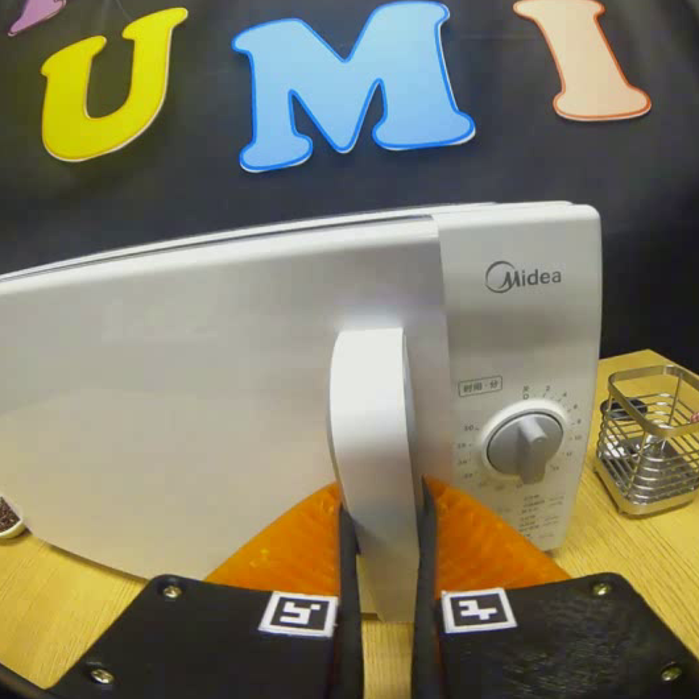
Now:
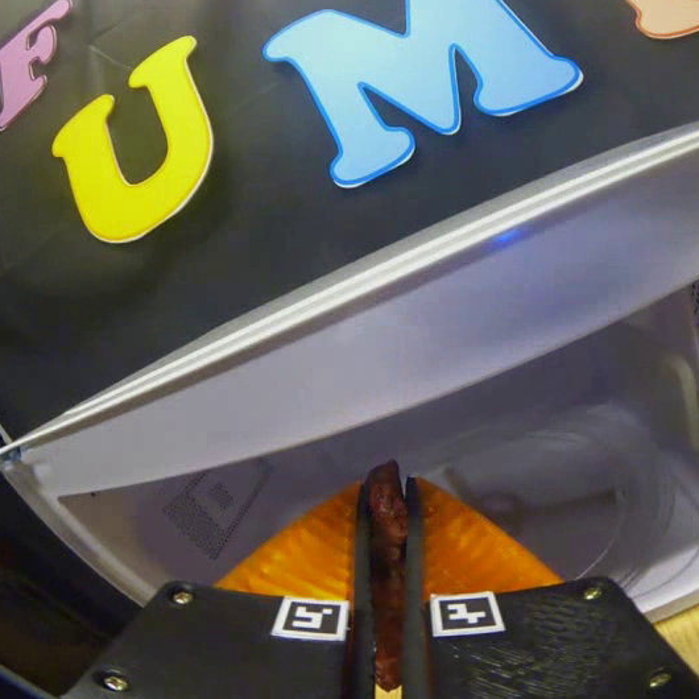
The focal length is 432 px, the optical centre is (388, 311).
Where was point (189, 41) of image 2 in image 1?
[182, 12]
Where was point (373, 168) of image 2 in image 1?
[273, 162]
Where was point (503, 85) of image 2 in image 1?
[402, 124]
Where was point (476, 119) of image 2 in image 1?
[368, 146]
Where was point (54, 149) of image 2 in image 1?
[43, 68]
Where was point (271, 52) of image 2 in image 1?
[238, 42]
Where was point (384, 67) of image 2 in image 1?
[315, 82]
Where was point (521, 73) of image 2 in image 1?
[422, 118]
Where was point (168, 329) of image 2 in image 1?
[74, 242]
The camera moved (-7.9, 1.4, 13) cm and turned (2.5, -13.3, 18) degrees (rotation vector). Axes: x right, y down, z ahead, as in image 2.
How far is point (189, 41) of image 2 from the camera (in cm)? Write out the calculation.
Match in image 1: (182, 12)
Lens distortion: too large to triangulate
Depth: about 47.2 cm
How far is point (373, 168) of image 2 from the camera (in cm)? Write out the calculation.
Match in image 1: (273, 162)
Lens distortion: too large to triangulate
Depth: about 46.2 cm
